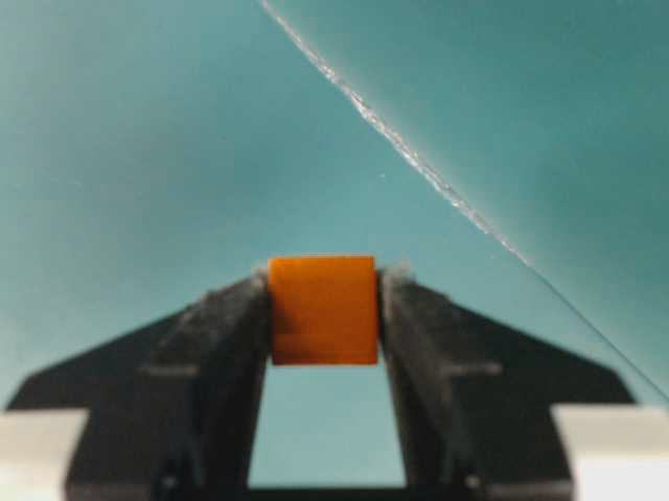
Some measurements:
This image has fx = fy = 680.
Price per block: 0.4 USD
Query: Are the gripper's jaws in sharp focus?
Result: No, the jaws look quite blurry, especially toward the bottom of the photo.
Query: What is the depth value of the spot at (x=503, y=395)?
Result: roughly 8.2 cm
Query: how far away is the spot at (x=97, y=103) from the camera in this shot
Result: roughly 31.7 cm
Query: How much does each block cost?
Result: Each block costs 0.4 USD.
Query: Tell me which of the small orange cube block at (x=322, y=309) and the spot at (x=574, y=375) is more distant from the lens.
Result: the small orange cube block at (x=322, y=309)
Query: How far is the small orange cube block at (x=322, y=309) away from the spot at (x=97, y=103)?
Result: roughly 22.5 cm
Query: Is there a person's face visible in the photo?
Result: No, there isn't.
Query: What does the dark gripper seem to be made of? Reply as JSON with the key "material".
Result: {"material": "plastic or rubber"}
